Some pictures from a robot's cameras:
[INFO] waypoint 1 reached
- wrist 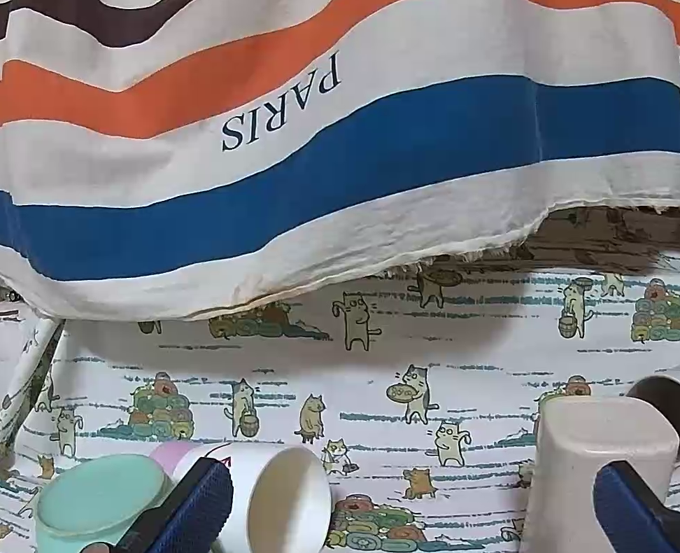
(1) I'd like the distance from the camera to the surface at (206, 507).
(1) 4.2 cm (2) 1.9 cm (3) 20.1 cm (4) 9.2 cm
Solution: (4) 9.2 cm
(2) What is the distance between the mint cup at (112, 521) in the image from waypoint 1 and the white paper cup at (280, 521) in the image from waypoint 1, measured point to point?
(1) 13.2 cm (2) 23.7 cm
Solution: (1) 13.2 cm
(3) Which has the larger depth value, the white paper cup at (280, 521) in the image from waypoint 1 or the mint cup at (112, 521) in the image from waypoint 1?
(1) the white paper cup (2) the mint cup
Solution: (1) the white paper cup
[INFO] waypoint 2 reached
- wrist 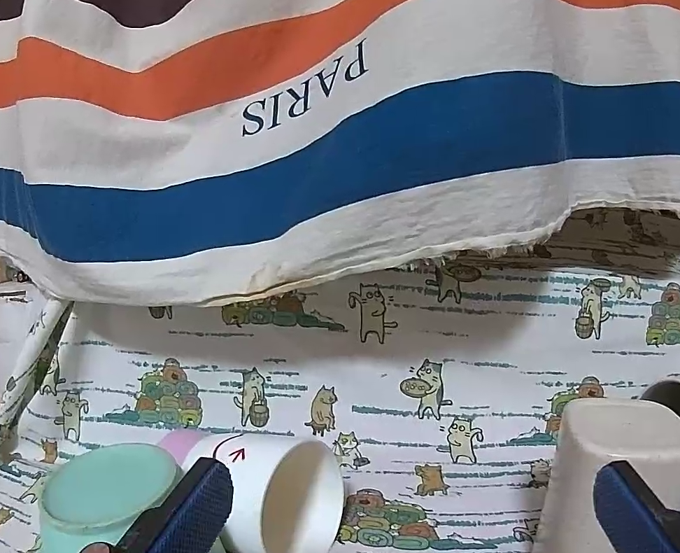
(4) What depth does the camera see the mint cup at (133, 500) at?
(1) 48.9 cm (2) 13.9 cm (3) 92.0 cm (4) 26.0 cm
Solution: (2) 13.9 cm
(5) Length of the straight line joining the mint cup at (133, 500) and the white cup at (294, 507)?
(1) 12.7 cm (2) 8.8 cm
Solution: (1) 12.7 cm
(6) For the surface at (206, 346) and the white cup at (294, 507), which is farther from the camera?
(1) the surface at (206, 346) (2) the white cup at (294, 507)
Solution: (1) the surface at (206, 346)
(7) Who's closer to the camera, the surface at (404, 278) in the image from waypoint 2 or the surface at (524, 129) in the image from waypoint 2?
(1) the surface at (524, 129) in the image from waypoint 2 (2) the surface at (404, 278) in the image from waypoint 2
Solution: (1) the surface at (524, 129) in the image from waypoint 2
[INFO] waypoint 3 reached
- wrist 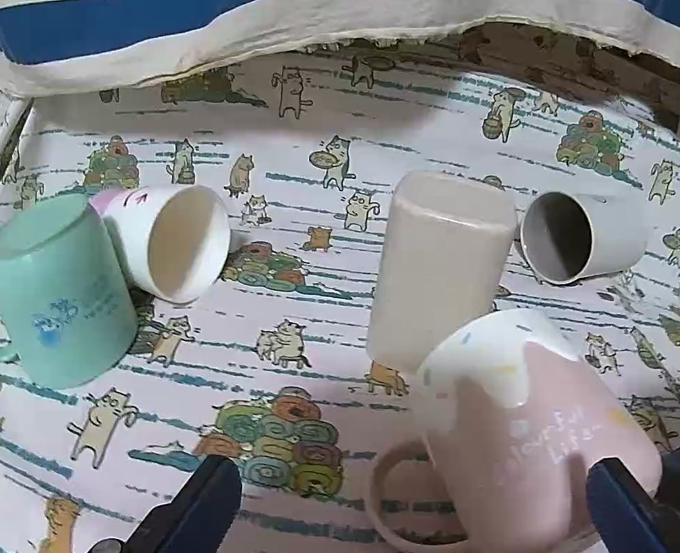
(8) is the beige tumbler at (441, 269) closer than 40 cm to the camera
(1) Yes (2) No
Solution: (1) Yes
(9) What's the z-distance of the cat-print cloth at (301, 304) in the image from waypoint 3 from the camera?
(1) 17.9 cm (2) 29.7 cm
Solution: (2) 29.7 cm
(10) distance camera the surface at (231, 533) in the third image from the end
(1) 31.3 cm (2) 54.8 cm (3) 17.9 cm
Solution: (3) 17.9 cm
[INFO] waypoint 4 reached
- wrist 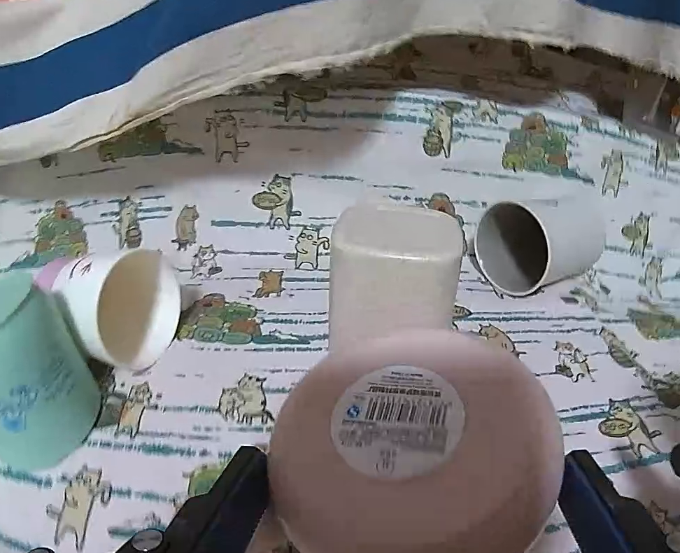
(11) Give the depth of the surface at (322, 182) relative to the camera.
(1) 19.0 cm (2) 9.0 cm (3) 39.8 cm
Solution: (3) 39.8 cm
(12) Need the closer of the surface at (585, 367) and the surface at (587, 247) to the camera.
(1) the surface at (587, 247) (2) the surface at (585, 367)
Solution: (2) the surface at (585, 367)
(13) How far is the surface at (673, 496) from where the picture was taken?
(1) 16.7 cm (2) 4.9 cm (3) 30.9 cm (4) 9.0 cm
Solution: (1) 16.7 cm
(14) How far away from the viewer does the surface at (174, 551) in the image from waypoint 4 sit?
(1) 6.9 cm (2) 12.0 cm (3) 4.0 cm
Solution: (1) 6.9 cm
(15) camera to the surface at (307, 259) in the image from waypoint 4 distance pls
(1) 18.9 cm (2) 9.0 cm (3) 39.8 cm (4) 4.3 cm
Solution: (3) 39.8 cm
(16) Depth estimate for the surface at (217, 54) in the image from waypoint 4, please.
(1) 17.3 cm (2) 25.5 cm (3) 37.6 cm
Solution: (2) 25.5 cm
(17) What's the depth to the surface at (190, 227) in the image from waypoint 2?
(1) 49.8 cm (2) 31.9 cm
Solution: (2) 31.9 cm
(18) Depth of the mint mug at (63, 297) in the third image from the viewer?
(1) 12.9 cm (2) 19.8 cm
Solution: (2) 19.8 cm
